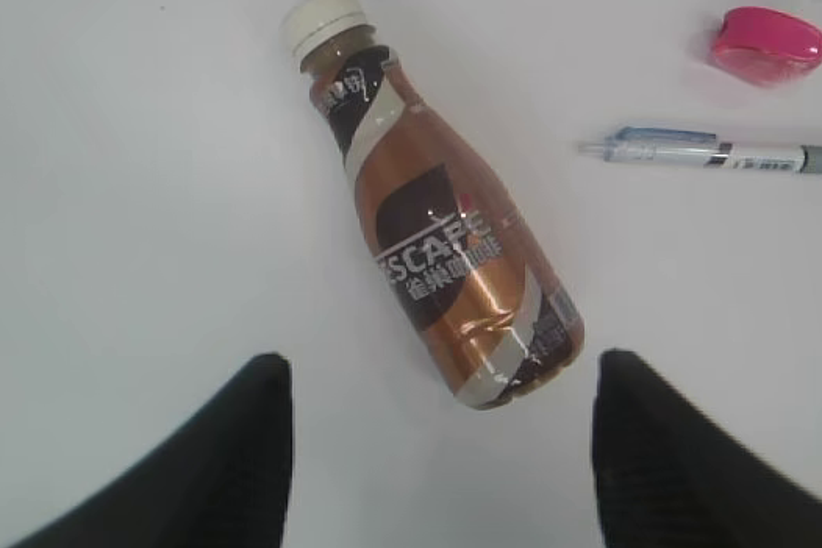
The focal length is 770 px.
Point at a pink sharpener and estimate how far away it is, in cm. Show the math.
Position in the image: (766, 47)
Opposite edges: (724, 26), (813, 68)
Apparent size = √((813 − 724)² + (68 − 26)²) = 98 px
Physical size ≈ 3.8 cm
Depth = focal length × physical size / apparent size = 770 × 3.8 / 98 = 29.9 cm
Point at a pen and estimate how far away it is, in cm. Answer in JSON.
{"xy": [635, 144], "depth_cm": 32.3}
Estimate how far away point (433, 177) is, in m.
0.27
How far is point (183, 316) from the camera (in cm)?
32.0
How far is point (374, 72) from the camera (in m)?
0.28
